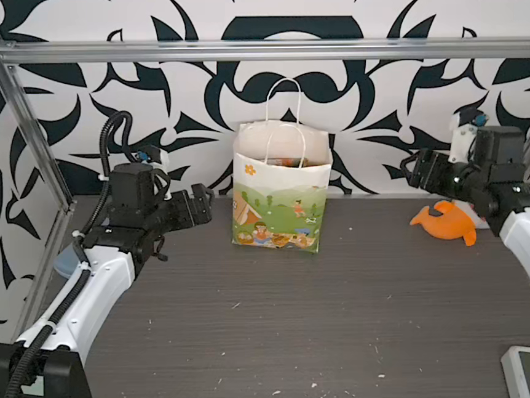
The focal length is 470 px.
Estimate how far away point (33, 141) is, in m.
1.103
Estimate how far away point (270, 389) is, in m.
0.906
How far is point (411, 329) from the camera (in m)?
1.004
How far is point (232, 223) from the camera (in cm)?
107.2
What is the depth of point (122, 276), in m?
0.604
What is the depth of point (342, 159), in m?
1.191
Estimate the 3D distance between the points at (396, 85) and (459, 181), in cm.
39.8
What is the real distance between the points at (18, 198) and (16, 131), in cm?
15.4
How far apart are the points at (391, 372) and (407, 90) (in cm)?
61.6
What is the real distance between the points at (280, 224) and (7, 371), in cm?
65.1
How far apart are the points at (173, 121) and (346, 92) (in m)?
0.410
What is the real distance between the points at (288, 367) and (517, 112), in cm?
79.1
